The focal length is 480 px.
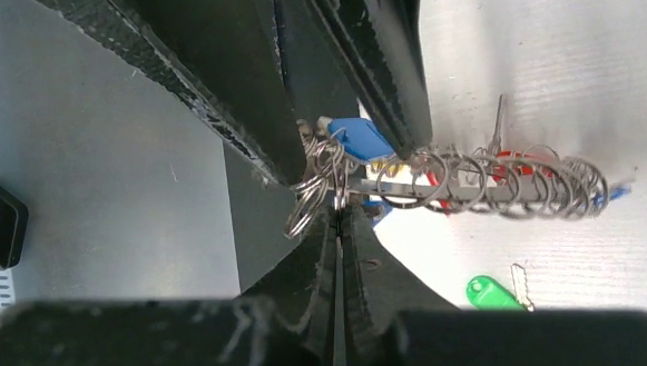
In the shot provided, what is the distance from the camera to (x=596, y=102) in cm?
28.2

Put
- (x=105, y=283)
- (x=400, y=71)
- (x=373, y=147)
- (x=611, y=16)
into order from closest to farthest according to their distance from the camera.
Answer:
(x=400, y=71)
(x=373, y=147)
(x=611, y=16)
(x=105, y=283)

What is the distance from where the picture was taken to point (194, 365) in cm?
3.2

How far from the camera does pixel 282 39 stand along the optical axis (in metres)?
0.38

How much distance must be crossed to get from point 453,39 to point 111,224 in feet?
1.22

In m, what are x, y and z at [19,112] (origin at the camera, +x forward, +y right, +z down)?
(0.537, -0.334, -0.078)

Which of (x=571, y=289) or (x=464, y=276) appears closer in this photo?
(x=571, y=289)

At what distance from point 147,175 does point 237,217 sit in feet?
0.35

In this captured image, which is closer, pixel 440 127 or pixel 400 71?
pixel 400 71

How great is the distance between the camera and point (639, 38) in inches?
10.50

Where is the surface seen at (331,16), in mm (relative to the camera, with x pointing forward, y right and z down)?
(95, 2, -34)

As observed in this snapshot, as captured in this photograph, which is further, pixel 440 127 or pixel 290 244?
pixel 290 244

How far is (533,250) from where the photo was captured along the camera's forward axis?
1.018ft

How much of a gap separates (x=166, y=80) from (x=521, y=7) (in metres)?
0.26

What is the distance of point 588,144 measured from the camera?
0.29 metres

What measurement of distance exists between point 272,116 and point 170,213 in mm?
348

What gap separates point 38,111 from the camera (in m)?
0.52

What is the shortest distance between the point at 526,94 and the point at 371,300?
0.868ft

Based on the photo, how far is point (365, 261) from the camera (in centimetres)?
9.8

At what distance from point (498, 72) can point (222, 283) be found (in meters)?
0.29

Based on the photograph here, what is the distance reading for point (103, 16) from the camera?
98 millimetres

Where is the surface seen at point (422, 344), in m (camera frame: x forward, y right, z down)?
(0.032, 0.007, 0.011)

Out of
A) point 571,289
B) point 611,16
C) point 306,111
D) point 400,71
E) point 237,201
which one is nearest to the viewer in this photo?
point 400,71
